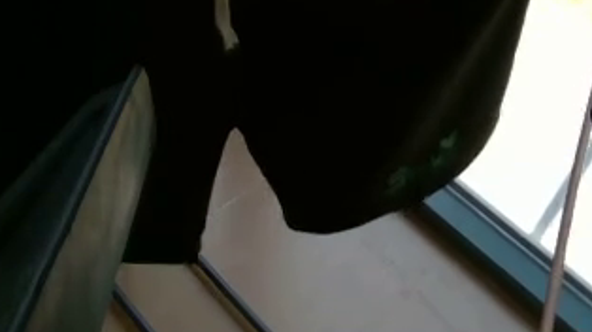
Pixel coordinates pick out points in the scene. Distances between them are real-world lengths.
The straight-line distance between the point at x=127, y=317 and the point at x=547, y=112 is 35.5 in.
The distance between the lens and the point at x=325, y=253 is 49.3 in.
The point at x=396, y=308 is at a depth of 46.8 in.
The z-distance from the camera to the point at x=460, y=314 is 46.6 in.
Judging by eye, the point at x=547, y=112 is 45.9 in from the camera.
The estimated depth of the point at x=400, y=268 from the camera is 48.7 in.
